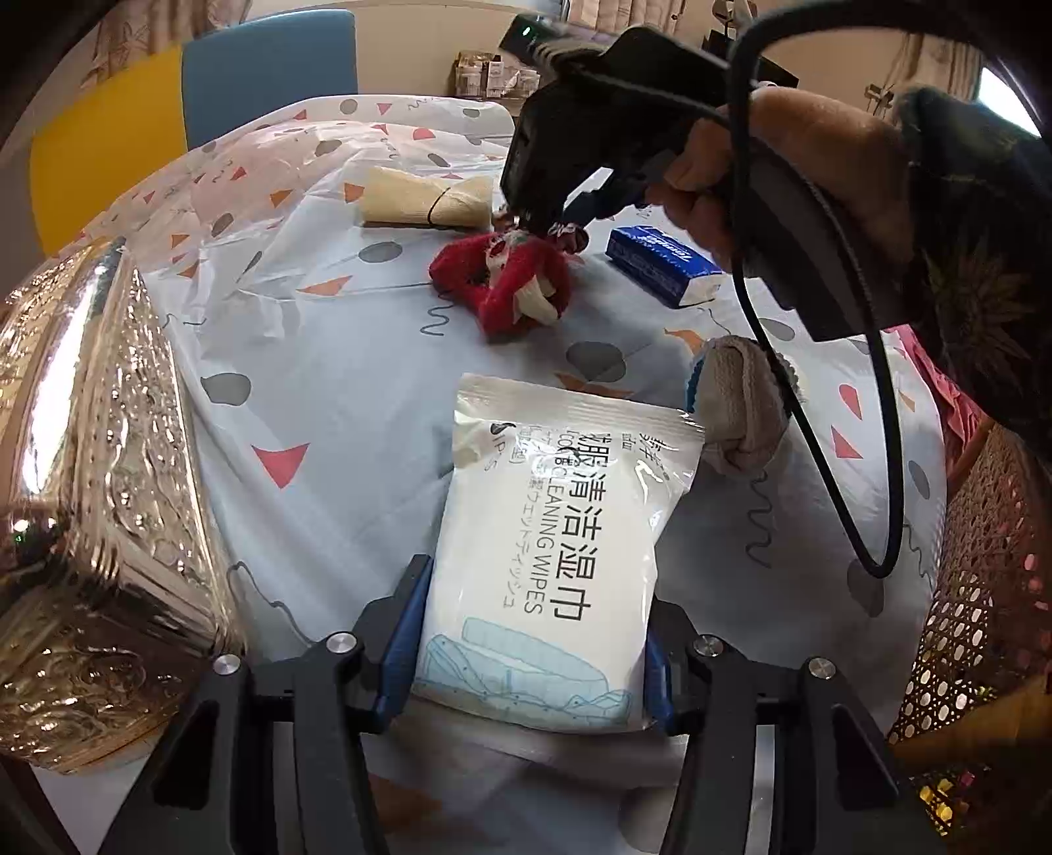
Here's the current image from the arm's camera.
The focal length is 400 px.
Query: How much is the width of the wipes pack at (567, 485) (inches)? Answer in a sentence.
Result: To grasp the wipes pack at (567, 485), the gripper must open about 2.1 inches.
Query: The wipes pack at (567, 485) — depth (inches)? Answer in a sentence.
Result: The distance between the lens and the wipes pack at (567, 485) is 4.1 inches.
